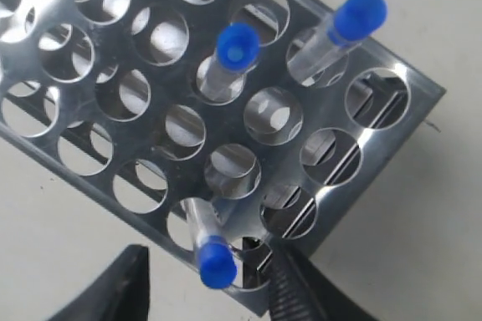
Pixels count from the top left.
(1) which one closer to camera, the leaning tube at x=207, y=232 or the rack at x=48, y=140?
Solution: leaning tube
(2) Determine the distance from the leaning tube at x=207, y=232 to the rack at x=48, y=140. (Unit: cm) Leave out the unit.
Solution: 7.3
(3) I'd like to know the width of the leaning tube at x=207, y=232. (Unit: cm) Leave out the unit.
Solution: 1.1
